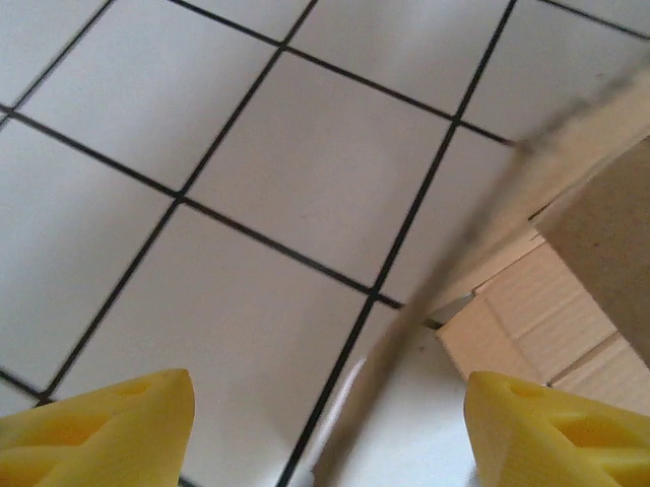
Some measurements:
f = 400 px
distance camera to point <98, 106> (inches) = 7.9
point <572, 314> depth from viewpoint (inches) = 6.9
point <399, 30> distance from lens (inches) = 8.6
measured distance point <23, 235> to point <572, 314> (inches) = 9.7
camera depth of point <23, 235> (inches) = 7.1
